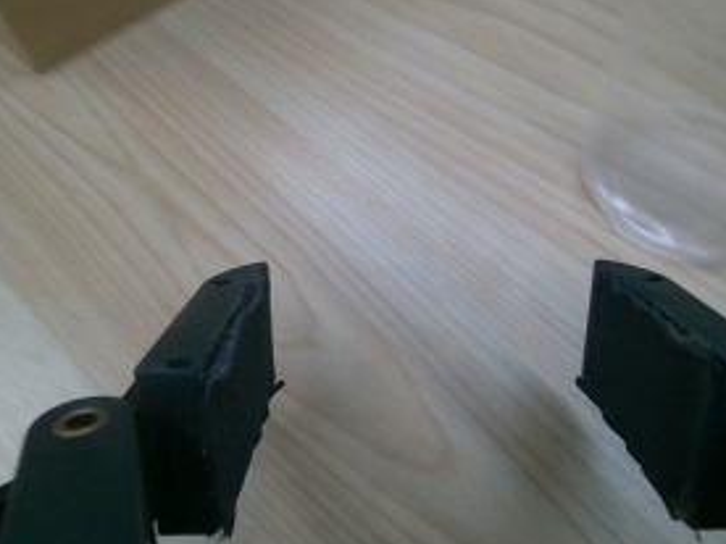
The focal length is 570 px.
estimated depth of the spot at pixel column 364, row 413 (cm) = 11.1
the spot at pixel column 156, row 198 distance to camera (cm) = 13.9
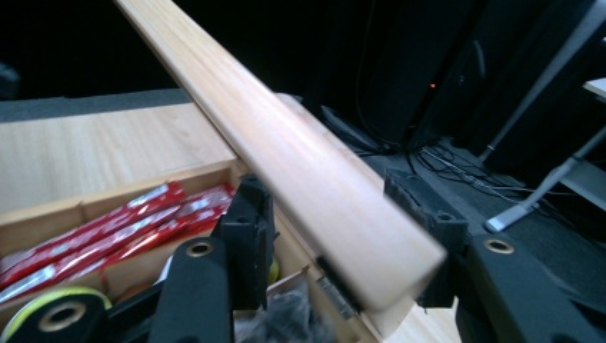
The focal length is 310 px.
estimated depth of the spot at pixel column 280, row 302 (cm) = 23.3
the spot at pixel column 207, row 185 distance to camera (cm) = 32.7
